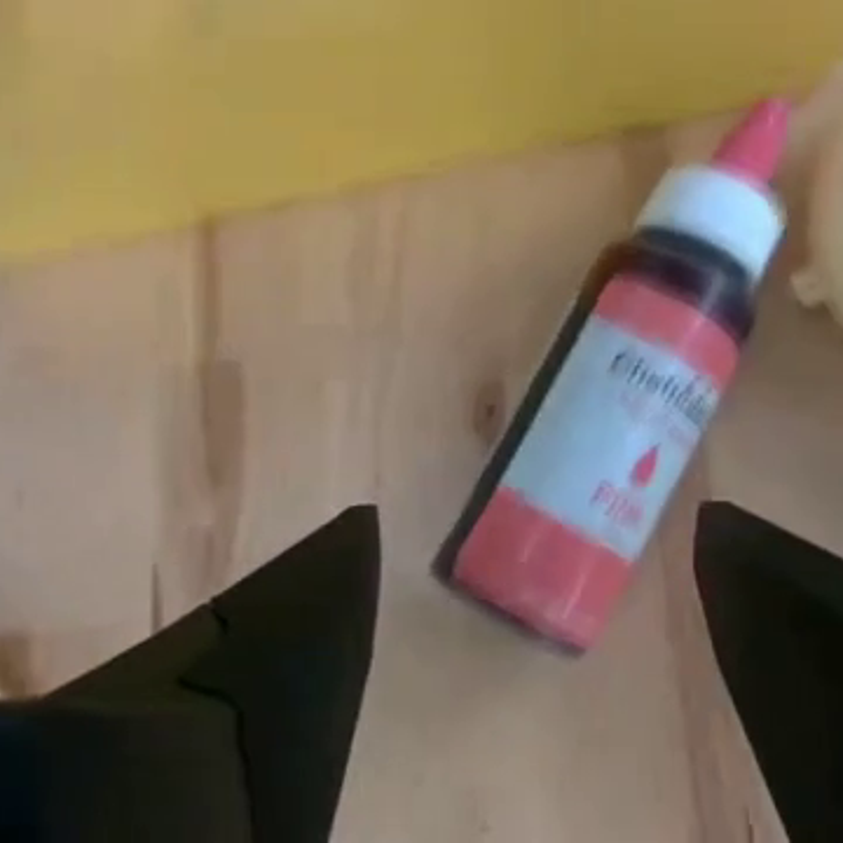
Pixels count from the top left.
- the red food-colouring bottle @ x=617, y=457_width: 3.1 centimetres.
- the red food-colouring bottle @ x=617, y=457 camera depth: 13.2 centimetres.
